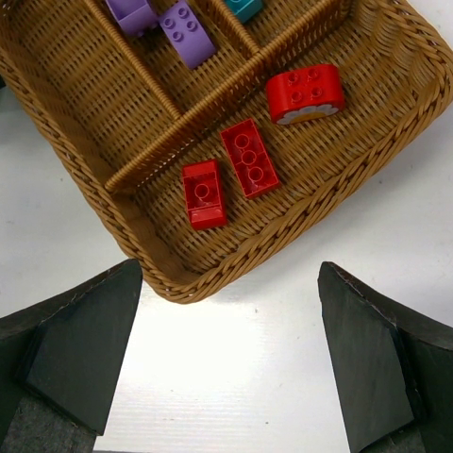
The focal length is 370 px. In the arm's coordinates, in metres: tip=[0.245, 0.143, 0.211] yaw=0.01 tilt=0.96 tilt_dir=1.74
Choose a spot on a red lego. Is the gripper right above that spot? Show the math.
Red lego: pixel (308, 93)
Spot straight below the gripper: (287, 258)
Error right in the image ≈ 0.023 m
Error up in the image ≈ 0.134 m
Image right, in the arm's axes = (cos(yaw), sin(yaw)) = (cos(0.01), sin(0.01)) = (1.000, 0.010)
Image up, in the arm's axes = (-sin(yaw), cos(yaw)) = (-0.010, 1.000)
Move = error right × image right + error up × image up = 0.023 × (1.000, 0.010) + 0.134 × (-0.010, 1.000) = (0.022, 0.134) m
Target = tip + move = (0.245, 0.143) + (0.022, 0.134) = (0.267, 0.277) m
Distance to move = √(0.022² + 0.134²) = 0.136 m
Lined up (within 0.02 m)? 0.136 ≥ 0.02, so no
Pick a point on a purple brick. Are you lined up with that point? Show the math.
Purple brick: pixel (180, 24)
Spot straight below the gripper: (287, 258)
Error right in the image ≈ -0.092 m
Error up in the image ≈ 0.216 m
Image right, in the arm's axes = (cos(yaw), sin(yaw)) = (cos(0.01), sin(0.01)) = (1.000, 0.010)
Image up, in the arm's axes = (-sin(yaw), cos(yaw)) = (-0.010, 1.000)
Move = error right × image right + error up × image up = -0.092 × (1.000, 0.010) + 0.216 × (-0.010, 1.000) = (-0.094, 0.215) m
Target = tip + move = (0.245, 0.143) + (-0.094, 0.215) = (0.151, 0.358) m
Distance to move = √((-0.094)² + 0.215²) = 0.235 m
Lined up (within 0.02 m)? 0.235 ≥ 0.02, so no
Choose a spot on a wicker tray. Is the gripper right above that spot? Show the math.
Wicker tray: pixel (124, 113)
Spot straight below the gripper: (287, 258)
Error right in the image ≈ -0.160 m
Error up in the image ≈ 0.144 m
Image right, in the arm's axes = (cos(yaw), sin(yaw)) = (cos(0.01), sin(0.01)) = (1.000, 0.010)
Image up, in the arm's axes = (-sin(yaw), cos(yaw)) = (-0.010, 1.000)
Move = error right × image right + error up × image up = -0.160 × (1.000, 0.010) + 0.144 × (-0.010, 1.000) = (-0.161, 0.142) m
Target = tip + move = (0.245, 0.143) + (-0.161, 0.142) = (0.084, 0.285) m
Distance to move = √((-0.161)² + 0.142²) = 0.215 m
Lined up (within 0.02 m)? 0.215 ≥ 0.02, so no
